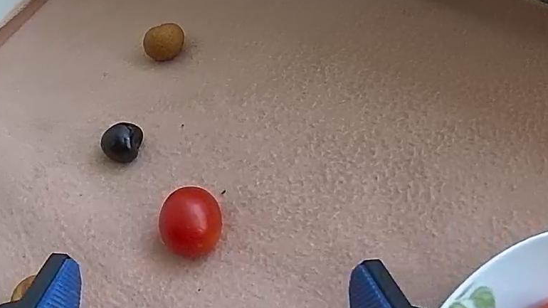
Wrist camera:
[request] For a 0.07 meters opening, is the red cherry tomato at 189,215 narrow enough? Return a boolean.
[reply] true
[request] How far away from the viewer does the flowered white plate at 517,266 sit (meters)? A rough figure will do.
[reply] 0.14 meters
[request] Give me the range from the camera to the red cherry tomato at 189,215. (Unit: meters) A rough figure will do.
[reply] 0.20 meters
